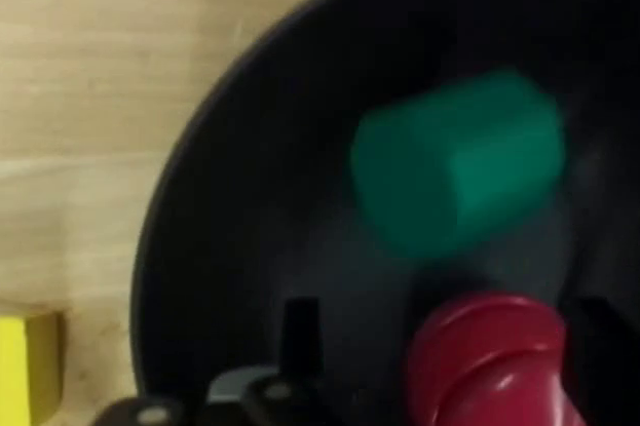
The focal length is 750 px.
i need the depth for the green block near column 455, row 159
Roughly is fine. 18 centimetres.
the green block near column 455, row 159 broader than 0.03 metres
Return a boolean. True
